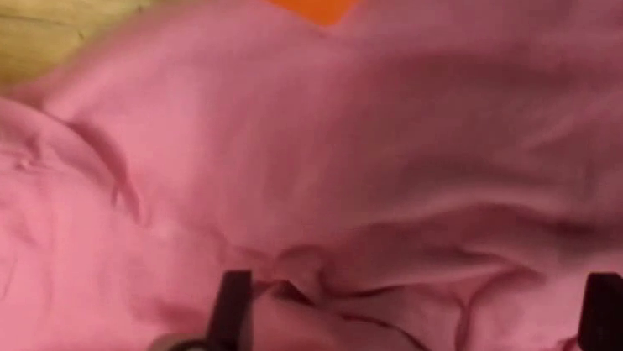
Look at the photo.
From where the picture was taken, pixel 170,118 is about 20 centimeters away.
Measured from the camera, pixel 25,49 is 20 centimeters away.
The estimated depth of pixel 110,179 from the camera is 21 centimeters.
Pixel 559,103 has a depth from the camera of 19 centimeters.
Comparing pixel 103,65 with pixel 135,341, the object at greater depth is pixel 135,341.
